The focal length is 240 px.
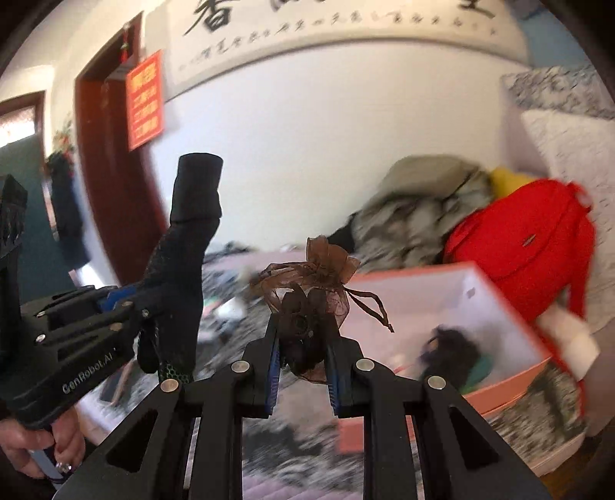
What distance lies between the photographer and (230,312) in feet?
1.849

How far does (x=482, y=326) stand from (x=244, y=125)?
1002 millimetres

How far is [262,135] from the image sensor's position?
818 millimetres

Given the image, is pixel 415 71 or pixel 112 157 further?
pixel 112 157

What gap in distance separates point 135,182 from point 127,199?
14.3 centimetres

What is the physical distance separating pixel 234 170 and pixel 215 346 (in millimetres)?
709

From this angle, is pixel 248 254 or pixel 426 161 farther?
pixel 248 254

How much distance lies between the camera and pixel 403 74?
0.591 meters

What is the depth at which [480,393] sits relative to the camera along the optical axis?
0.189 m

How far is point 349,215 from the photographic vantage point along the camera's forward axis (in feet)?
2.947

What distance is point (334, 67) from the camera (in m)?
0.638

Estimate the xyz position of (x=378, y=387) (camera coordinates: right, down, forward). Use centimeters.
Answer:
(2.3, 4.0, 6.3)

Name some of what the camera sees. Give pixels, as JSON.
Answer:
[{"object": "small brown mesh pouch", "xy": [311, 284]}, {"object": "red backpack", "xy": [530, 238]}, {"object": "open pink box", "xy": [503, 380]}]

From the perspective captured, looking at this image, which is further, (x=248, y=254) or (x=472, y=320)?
(x=248, y=254)

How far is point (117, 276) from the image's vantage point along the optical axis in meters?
1.461

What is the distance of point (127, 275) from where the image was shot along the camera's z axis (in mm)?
1417

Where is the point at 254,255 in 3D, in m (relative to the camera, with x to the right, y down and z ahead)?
(-0.199, -0.013, 0.942)

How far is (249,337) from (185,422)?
48.5cm
